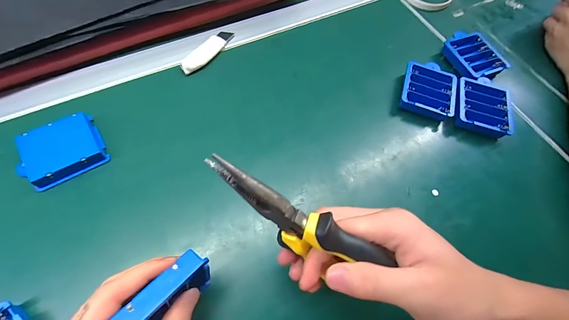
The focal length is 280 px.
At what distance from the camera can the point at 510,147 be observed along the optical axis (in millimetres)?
343

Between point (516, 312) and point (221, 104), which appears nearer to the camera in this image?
point (516, 312)

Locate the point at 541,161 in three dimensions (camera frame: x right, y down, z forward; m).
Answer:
(0.304, 0.001, 0.336)

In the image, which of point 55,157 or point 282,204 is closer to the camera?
point 282,204

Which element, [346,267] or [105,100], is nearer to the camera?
[346,267]

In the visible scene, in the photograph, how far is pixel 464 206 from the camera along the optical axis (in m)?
0.31

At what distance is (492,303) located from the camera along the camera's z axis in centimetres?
17.1

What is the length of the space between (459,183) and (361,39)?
246 millimetres

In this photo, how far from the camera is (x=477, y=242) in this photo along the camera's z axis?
304 millimetres

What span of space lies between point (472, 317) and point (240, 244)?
0.607ft

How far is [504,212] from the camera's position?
0.31 meters

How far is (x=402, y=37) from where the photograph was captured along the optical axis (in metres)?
0.43

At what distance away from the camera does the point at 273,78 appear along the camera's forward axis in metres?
0.38

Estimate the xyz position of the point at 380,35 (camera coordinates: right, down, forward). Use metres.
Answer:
(0.147, -0.189, 0.433)

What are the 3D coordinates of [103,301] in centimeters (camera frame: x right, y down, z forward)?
(-10.5, 8.3, 16.5)

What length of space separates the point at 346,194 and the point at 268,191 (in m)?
0.15

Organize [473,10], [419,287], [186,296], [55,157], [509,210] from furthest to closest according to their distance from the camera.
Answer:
[473,10], [509,210], [55,157], [186,296], [419,287]

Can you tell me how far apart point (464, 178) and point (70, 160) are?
0.41 metres

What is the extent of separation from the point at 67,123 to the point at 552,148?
1.802 feet

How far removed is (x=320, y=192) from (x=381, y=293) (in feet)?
0.49

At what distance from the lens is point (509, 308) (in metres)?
0.18

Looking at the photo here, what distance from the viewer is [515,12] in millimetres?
456

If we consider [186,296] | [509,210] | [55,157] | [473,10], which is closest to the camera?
[186,296]
